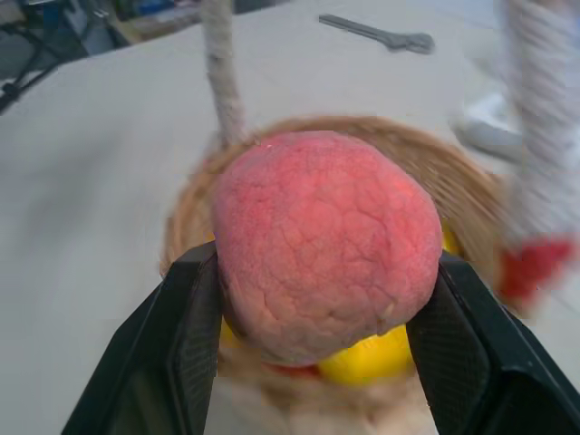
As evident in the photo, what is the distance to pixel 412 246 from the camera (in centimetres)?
7.1

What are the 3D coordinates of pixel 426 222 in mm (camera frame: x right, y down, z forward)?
(30, 1, 75)

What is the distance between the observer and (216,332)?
8.0cm

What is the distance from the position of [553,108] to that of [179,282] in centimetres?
11.6

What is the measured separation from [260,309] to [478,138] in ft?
1.216

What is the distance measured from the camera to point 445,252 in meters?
0.083

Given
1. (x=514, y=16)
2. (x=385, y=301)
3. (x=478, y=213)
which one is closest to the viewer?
(x=385, y=301)

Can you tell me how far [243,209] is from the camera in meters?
0.079

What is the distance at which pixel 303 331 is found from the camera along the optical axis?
0.226ft

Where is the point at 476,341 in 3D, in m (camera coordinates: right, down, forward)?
(0.033, 0.021, 0.061)

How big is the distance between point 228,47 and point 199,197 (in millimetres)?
84

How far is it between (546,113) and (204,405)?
0.401 ft

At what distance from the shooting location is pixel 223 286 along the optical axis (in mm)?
80

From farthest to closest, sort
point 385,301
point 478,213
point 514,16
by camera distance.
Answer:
point 478,213, point 514,16, point 385,301

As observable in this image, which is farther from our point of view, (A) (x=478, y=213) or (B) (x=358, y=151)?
(A) (x=478, y=213)

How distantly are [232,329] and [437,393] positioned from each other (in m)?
0.045

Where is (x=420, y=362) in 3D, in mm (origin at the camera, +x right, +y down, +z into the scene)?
(31, 34, 82)

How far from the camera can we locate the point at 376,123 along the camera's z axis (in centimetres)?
25.2

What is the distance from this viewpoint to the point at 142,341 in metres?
0.061

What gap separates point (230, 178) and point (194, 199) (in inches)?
5.02

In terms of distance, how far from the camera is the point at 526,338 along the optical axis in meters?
0.062

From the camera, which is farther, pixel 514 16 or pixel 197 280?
pixel 514 16

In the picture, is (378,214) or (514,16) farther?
(514,16)
